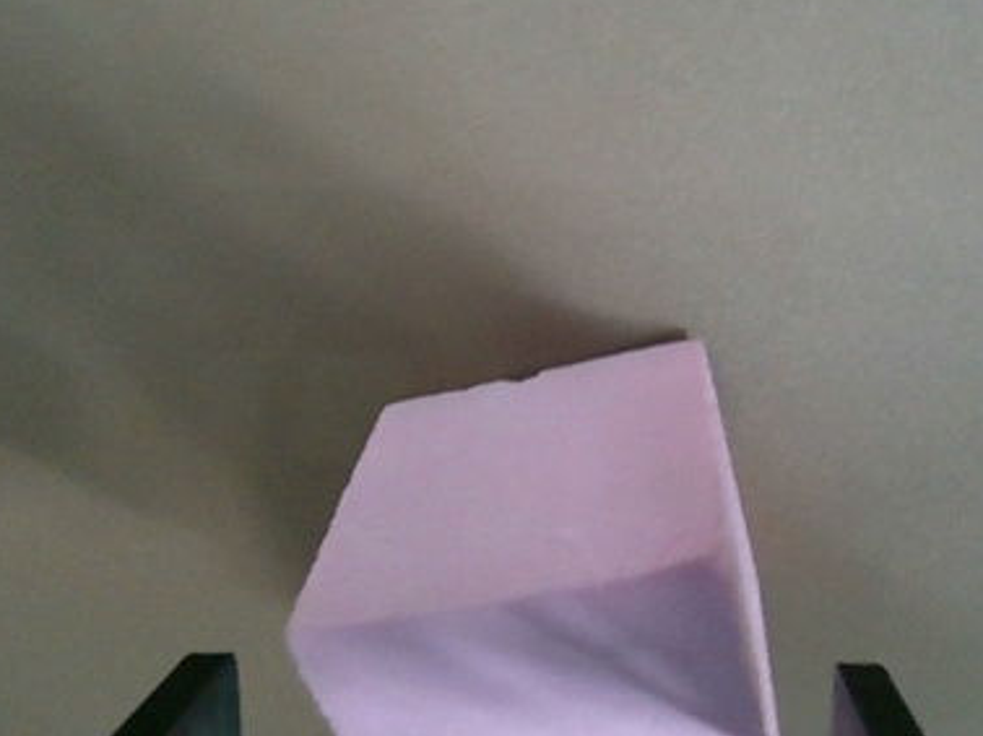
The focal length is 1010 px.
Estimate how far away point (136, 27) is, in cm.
16.7
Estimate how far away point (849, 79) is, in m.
0.168
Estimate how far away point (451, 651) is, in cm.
13.7
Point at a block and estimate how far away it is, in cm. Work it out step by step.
Position in the image: (526, 633)
Edge pixels: (309, 685), (756, 587)
Size in pixels = sqrt((756 - 309)^2 + (685 - 587)^2) = 458 px
Real size: about 6.4 cm
Distance = focal length * real size / size in pixels = 1010 * 6.4 / 458 = 14.1 cm
